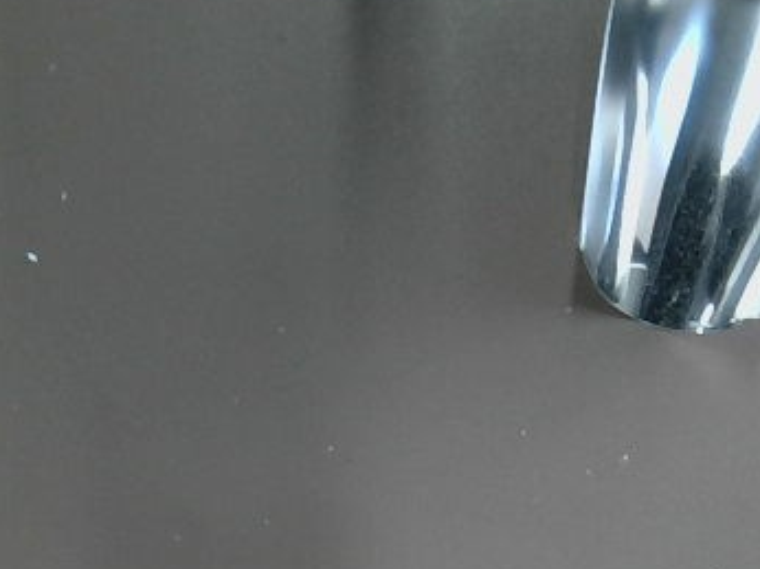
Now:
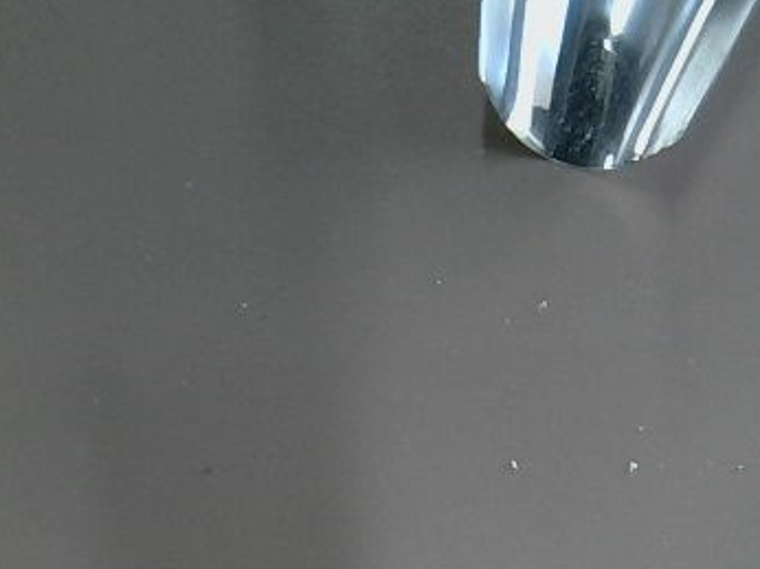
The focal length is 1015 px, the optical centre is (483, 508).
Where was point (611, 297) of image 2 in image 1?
[691, 452]
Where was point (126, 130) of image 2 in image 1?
[220, 274]
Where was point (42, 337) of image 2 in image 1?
[126, 472]
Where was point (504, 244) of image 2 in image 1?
[588, 398]
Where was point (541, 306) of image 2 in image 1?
[623, 458]
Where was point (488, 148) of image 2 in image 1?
[576, 306]
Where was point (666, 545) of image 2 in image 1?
out of view
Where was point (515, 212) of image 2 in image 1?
[600, 367]
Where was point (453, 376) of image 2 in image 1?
[534, 524]
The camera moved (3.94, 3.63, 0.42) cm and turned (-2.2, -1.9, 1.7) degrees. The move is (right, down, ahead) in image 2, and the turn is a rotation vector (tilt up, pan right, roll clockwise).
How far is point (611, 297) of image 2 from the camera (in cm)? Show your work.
Match in image 1: (691, 452)
Lens distortion: small
Without the rotation = (691, 452) rotated by (2.2, 1.9, -1.7) degrees = (725, 406)
Shift in x = 725 - 611 = 114 px
Pixels from centre = 725 - 483 = 242 px
Depth = (focal length * move right - pixels from centre * move ahead) / shift = (1015 * 3.94 - 242 * 0.42) / 114 = (3999.1 - 101.64) / 114 = 3897.46 / 114 = 34.2 cm
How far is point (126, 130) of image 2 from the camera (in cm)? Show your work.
Match in image 1: (220, 274)
Lens distortion: small
Without the rotation = (220, 274) rotated by (2.2, 1.9, -1.7) degrees = (246, 242)
Shift in x = 246 - 126 = 120 px
Pixels from centre = 246 - 483 = -237 px
Depth = (focal length * move right - pixels from centre * move ahead) / shift = (1015 * 3.94 - (-237) * 0.42) / 120 = (3999.1 - (-99.54)) / 120 = 4098.64 / 120 = 34.2 cm
